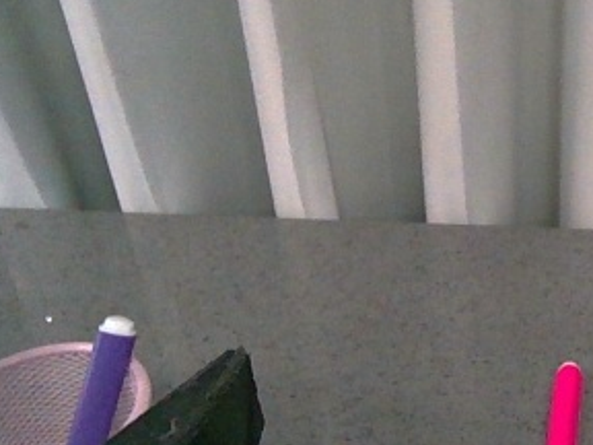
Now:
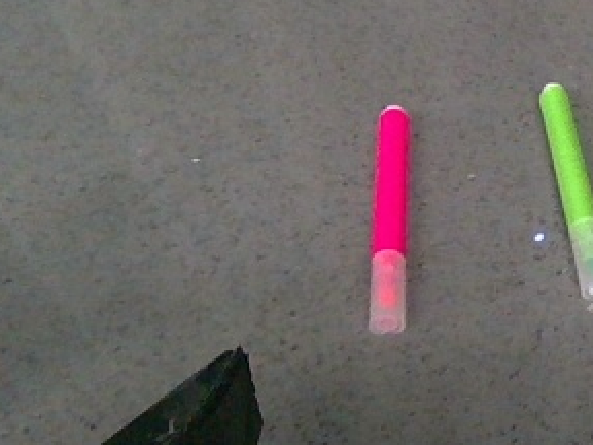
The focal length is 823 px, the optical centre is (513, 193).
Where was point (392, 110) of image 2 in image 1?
[568, 365]
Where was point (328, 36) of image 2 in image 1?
[515, 293]
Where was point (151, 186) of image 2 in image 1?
[350, 403]
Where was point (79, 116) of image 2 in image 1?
[298, 333]
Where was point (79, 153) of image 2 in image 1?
[294, 365]
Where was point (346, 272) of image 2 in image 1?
out of view
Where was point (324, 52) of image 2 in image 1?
[510, 307]
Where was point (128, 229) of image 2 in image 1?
[326, 438]
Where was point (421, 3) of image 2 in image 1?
out of view
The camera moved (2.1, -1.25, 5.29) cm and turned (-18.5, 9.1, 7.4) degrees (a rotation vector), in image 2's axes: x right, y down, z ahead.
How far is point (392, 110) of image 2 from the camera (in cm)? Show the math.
Same point in image 1: (568, 365)
Lens distortion: small
Corrected for the turn = (568, 365) rotated by (18.5, -9.1, -7.4) degrees = (441, 97)
Parallax in x = 441 - 392 = 49 px
Pixels from centre = 441 - 513 = -72 px
Depth = (focal length * move right - pixels from centre * move ahead) / parallax = (823 * 2.1 - (-72) * 5.29) / 49 = (1728.3 - (-380.88)) / 49 = 2109.18 / 49 = 43.0 cm
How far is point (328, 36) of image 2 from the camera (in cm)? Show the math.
Same point in image 1: (515, 293)
Lens distortion: small
Corrected for the turn = (515, 293) rotated by (18.5, -9.1, -7.4) degrees = (377, 32)
Parallax in x = 377 - 328 = 49 px
Pixels from centre = 377 - 513 = -136 px
Depth = (focal length * move right - pixels from centre * move ahead) / parallax = (823 * 2.1 - (-136) * 5.29) / 49 = (1728.3 - (-719.44)) / 49 = 2447.74 / 49 = 50.0 cm
